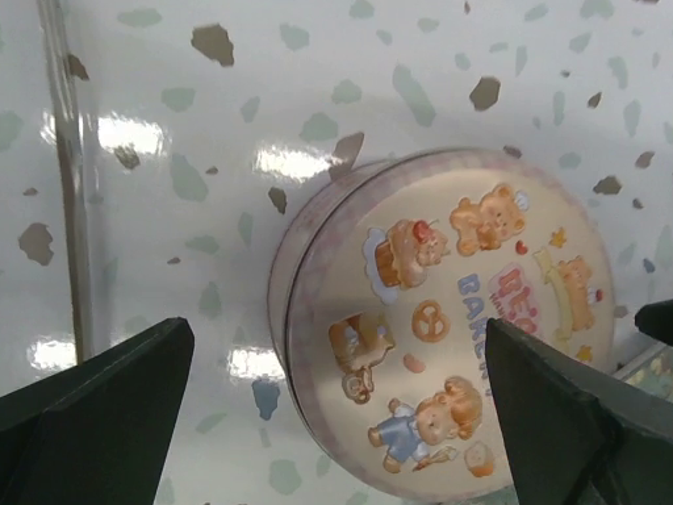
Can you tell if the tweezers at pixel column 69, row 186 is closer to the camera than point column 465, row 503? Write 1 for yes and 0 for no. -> 1
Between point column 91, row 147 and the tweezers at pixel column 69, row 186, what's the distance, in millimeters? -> 18 mm or so.
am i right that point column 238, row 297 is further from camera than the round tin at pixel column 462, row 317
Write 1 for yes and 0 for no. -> 1
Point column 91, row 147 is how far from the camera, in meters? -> 0.211 m from the camera.
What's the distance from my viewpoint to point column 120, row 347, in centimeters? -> About 11.8 cm.
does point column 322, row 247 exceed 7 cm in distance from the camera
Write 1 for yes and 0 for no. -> 1
